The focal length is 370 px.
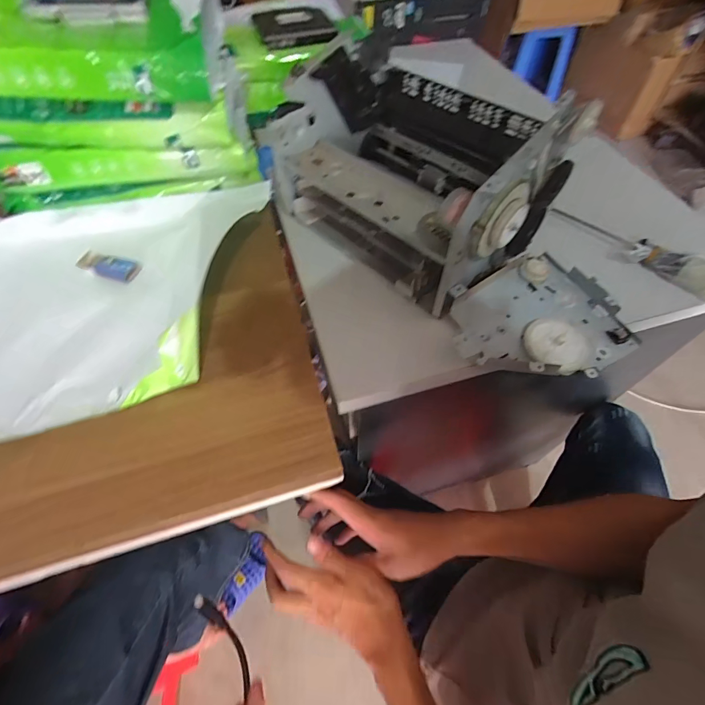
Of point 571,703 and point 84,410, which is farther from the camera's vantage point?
point 84,410

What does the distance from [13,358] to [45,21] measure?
1.234 ft

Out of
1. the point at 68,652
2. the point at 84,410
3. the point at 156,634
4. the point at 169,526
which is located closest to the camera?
the point at 169,526

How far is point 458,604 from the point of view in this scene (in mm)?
425

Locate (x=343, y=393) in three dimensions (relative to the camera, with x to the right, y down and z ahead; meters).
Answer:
(-0.010, 0.044, 0.403)

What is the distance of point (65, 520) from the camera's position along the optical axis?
33.1 cm

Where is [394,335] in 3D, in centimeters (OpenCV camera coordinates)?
(4.9, -2.0, 44.2)

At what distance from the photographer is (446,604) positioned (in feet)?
1.431

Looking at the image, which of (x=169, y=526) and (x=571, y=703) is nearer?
(x=571, y=703)

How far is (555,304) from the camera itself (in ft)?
1.494

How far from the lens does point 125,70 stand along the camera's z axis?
0.408m

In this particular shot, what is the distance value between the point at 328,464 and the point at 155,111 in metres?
0.464

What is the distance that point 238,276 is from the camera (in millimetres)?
498

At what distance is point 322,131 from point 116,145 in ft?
0.871

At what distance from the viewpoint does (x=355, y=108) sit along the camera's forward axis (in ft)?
1.750

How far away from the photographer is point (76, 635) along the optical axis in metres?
0.449

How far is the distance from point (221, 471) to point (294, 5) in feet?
3.020

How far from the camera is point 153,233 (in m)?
0.524

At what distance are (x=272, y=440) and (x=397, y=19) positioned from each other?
1.134m

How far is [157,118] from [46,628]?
626 mm

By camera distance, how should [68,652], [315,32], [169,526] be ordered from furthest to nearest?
[315,32] > [68,652] > [169,526]

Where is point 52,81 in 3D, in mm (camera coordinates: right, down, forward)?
(-327, -295, 408)

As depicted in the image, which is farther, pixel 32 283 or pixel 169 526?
pixel 32 283
